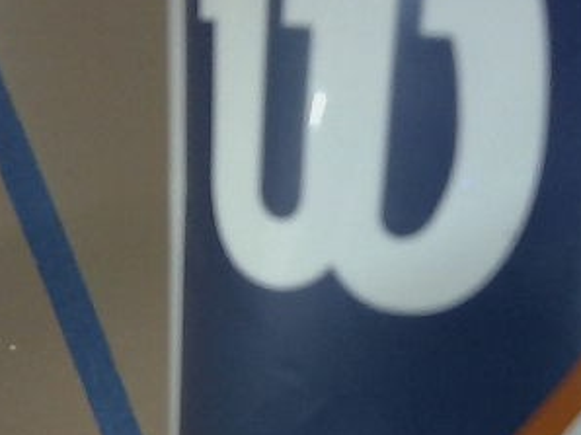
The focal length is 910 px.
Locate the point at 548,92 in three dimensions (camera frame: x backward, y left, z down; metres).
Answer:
(-0.082, -0.024, -0.011)

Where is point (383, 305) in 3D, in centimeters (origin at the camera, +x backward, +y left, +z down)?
(-8.8, -0.9, 0.9)

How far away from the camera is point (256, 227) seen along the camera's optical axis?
93 mm

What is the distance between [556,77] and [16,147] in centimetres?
18.2

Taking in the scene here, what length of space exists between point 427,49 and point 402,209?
0.60 inches

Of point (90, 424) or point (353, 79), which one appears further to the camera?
point (90, 424)

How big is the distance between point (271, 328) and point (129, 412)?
0.527 ft

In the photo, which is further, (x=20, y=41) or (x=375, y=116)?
(x=20, y=41)

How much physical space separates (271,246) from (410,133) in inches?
0.74

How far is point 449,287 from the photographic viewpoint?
8.6 cm

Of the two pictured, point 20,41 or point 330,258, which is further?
point 20,41

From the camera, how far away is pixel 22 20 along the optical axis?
9.25 inches

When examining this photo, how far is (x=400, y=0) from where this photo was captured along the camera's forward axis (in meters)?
0.08

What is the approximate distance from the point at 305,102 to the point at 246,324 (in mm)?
25

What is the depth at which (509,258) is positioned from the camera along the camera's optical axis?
0.279ft

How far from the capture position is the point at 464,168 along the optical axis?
0.275 feet

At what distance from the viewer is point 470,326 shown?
87 mm

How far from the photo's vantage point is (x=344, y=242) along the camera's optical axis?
0.09 meters

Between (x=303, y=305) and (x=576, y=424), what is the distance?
3.0 centimetres

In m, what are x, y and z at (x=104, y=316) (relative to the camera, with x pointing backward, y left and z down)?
(-0.242, 0.049, 0.026)

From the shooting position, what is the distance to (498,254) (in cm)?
8.5
